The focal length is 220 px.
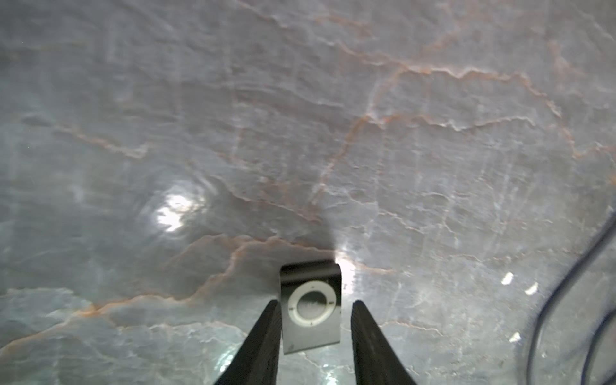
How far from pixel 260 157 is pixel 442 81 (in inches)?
3.35

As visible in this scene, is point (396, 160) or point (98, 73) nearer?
point (98, 73)

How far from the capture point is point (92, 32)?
0.065 meters

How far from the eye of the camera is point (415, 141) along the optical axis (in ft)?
0.328

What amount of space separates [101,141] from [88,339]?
7.7 cm

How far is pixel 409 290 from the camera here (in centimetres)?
12.5

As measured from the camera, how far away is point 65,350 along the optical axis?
0.087 m

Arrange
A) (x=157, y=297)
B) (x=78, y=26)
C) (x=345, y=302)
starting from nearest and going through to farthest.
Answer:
(x=78, y=26) → (x=157, y=297) → (x=345, y=302)

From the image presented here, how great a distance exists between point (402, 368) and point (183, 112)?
10.3 cm

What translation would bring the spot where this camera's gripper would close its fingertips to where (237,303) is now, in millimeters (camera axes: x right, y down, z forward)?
(-36, -1, 6)

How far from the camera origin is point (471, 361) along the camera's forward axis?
6.24 inches

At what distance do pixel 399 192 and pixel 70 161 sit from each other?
0.129m

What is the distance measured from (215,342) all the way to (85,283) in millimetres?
57

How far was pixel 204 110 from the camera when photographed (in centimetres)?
7.7

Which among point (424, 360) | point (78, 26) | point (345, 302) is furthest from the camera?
point (424, 360)

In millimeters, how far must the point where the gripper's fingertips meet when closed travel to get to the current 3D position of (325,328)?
19

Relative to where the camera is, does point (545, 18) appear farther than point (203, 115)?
Yes

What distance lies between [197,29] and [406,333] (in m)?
0.176

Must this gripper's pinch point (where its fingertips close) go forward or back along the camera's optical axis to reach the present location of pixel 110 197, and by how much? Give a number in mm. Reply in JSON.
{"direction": "back", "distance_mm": 18}

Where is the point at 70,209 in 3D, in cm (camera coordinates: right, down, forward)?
(-8.6, 0.6, 7.6)

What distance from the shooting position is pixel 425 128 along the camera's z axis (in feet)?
0.326

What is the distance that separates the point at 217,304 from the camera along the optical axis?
0.099 metres

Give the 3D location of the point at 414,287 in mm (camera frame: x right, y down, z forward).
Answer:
(58, 53, 125)

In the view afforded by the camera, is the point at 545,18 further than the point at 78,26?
Yes

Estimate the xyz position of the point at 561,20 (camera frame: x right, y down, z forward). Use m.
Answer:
(0.116, -0.075, 0.101)

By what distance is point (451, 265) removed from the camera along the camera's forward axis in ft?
0.417

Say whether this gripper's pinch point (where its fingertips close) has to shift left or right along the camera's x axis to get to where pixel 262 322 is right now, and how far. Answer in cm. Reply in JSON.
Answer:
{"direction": "left", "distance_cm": 2.0}
